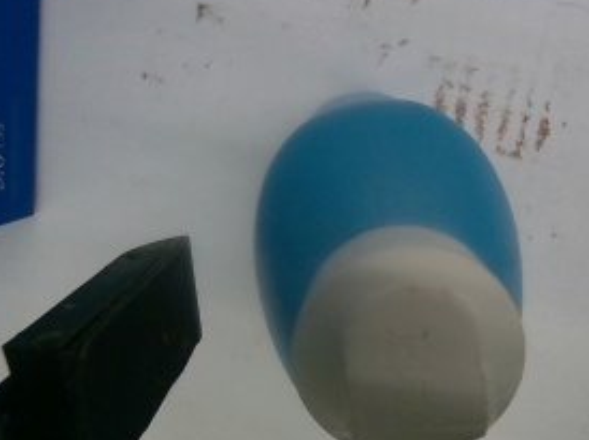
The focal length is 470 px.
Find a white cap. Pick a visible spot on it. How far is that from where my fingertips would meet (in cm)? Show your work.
Where the fingertips would meet: pixel (399, 257), depth ≈ 11.4 cm
White cap: pixel (407, 338), depth ≈ 5.4 cm
Forward = object depth − fingertip depth = 5.4 − 11.4 = -6.0 cm
Right of the fingertips ≈ -0.4 cm
Down from the fingertips ≈ 0.5 cm
Distance = √(forward² + right² + down²) = √((-6.0)² + (-0.4)² + 0.5²) = 6.0 cm
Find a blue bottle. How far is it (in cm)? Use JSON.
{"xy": [388, 252], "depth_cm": 6.3}
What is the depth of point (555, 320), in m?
0.272
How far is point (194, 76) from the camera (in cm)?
23.1
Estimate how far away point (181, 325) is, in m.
0.091
